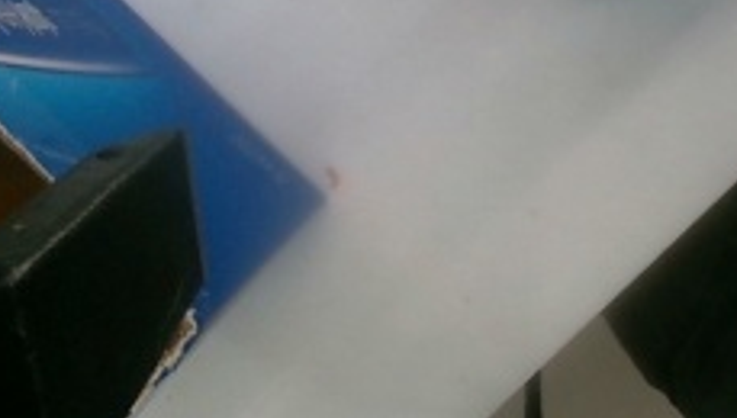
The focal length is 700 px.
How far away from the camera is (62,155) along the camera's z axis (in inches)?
8.40

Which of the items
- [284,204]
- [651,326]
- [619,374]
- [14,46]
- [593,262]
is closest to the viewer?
[14,46]

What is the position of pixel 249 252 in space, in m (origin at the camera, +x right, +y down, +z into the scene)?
(-0.042, 0.015, 0.258)

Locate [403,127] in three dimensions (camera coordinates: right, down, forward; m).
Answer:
(0.018, -0.041, 0.345)

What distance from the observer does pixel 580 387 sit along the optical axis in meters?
0.974

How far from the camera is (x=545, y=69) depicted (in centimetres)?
32.8

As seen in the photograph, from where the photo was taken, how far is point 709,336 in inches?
18.03

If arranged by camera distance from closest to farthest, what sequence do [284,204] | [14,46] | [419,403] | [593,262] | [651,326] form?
[14,46]
[284,204]
[593,262]
[419,403]
[651,326]

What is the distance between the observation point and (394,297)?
367mm

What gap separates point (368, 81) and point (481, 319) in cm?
13.4

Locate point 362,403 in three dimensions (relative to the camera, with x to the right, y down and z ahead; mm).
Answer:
(-2, 102, 383)

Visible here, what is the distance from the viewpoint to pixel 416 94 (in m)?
0.340

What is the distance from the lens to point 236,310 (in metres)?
0.381

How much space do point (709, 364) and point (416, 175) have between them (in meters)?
0.261

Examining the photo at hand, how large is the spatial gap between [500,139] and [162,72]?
161 mm

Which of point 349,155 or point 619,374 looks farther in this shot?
point 619,374

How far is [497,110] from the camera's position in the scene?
13.23 inches

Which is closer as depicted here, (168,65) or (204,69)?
(168,65)

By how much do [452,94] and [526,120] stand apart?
0.126ft

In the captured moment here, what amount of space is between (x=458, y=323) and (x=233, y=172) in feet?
0.472

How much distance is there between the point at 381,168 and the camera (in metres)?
0.352

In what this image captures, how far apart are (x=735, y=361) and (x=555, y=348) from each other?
0.553 feet

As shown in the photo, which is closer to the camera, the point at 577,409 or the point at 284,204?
the point at 284,204
